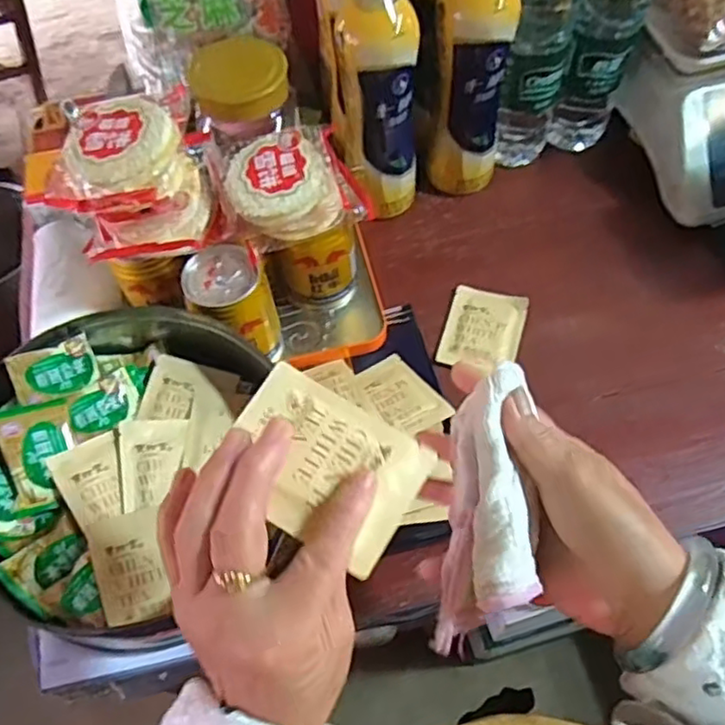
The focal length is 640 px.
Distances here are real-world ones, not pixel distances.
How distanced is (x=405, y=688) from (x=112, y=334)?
2.670 feet

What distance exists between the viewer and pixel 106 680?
0.393 metres

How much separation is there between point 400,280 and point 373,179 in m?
0.086

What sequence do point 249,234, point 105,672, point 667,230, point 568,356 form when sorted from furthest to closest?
point 667,230, point 568,356, point 249,234, point 105,672

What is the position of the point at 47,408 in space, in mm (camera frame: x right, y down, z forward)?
(-209, 33, 423)

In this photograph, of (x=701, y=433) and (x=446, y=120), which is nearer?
(x=701, y=433)

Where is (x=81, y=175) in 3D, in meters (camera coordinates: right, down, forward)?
(-0.175, -0.114, 0.412)

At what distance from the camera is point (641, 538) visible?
26.9 cm

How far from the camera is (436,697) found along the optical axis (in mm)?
996

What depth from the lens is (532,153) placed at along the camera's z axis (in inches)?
24.77

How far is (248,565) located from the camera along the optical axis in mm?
229

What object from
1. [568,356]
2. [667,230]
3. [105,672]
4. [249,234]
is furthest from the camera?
[667,230]

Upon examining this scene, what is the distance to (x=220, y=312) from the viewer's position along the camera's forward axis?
0.459m

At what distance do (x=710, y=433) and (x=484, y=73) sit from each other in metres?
0.326

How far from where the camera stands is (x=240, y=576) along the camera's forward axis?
22.9cm

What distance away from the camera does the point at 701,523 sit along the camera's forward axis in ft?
1.446

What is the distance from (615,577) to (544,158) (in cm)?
46.0

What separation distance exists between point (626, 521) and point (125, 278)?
0.387m

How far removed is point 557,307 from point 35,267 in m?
0.439

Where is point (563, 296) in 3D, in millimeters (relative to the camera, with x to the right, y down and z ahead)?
(168, -52, 545)

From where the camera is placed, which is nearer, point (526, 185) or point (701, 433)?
point (701, 433)

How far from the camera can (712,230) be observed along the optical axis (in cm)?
55.7

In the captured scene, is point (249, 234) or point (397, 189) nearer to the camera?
point (249, 234)
